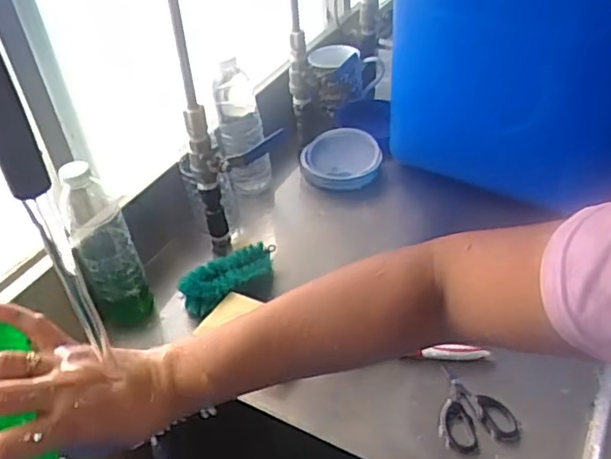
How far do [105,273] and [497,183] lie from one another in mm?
514

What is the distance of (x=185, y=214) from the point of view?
85.1cm

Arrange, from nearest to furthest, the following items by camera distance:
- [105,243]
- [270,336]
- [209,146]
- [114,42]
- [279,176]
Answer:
[270,336] < [105,243] < [209,146] < [114,42] < [279,176]

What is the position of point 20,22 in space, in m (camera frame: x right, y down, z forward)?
(-0.309, -0.224, 0.647)

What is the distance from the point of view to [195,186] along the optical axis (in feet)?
2.528

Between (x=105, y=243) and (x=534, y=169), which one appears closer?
(x=105, y=243)

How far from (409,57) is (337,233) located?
0.848 ft

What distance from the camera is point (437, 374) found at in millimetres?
631

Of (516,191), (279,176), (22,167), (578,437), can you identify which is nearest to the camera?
(22,167)

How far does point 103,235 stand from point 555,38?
1.769ft

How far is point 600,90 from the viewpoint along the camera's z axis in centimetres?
68.4

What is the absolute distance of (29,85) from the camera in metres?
0.686

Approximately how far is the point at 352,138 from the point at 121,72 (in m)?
0.368

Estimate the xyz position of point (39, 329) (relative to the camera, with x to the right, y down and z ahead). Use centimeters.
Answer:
(-17.6, 6.7, 39.7)

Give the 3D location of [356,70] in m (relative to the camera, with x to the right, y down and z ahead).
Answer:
(0.085, -0.265, 0.996)

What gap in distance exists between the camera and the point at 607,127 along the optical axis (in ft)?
2.348

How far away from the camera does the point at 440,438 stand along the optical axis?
583 mm

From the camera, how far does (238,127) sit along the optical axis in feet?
2.775

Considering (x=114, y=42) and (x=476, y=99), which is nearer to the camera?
(x=476, y=99)

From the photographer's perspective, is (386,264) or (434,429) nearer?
(386,264)

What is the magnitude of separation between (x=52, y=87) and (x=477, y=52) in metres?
0.503

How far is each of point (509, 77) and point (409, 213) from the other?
233 mm

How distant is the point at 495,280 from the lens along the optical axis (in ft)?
1.244
